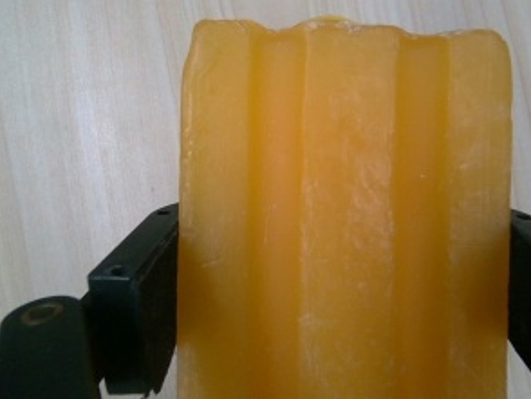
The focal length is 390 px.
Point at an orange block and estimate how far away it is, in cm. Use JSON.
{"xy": [347, 118], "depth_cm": 7.5}
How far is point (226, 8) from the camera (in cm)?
20.1
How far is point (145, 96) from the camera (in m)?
0.196
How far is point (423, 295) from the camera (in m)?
0.076
